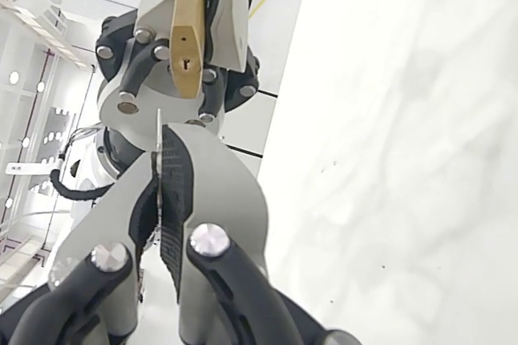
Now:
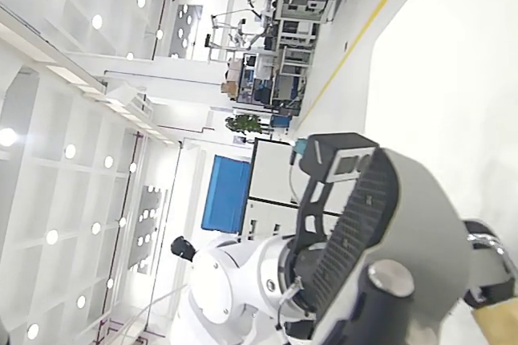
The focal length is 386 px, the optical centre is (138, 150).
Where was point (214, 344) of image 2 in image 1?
hidden
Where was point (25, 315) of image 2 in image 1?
out of view
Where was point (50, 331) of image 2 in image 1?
out of view
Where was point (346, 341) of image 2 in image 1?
on the gripper
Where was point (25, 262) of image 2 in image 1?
out of view
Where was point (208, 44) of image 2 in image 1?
out of view
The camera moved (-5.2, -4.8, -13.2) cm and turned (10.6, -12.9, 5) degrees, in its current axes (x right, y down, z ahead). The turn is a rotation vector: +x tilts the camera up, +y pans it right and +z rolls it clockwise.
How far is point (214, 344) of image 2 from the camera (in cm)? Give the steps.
Match in image 1: hidden, so can't triangulate
Estimated depth: about 38.3 cm
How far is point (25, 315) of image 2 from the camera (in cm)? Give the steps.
Match in image 1: out of view, so can't triangulate
Estimated depth: about 481.0 cm
